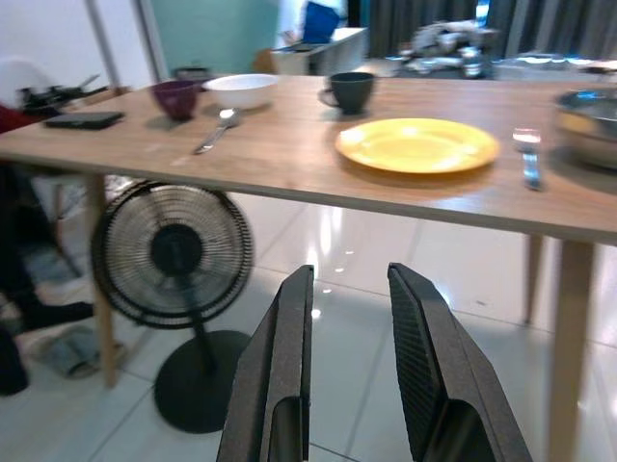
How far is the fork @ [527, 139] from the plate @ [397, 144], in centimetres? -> 18 centimetres
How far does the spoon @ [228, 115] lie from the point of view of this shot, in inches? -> 28 inches
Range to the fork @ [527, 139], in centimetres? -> 55 centimetres
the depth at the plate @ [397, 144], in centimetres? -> 55 centimetres
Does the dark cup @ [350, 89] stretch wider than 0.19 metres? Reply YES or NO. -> NO
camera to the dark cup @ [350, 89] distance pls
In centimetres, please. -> 68 centimetres
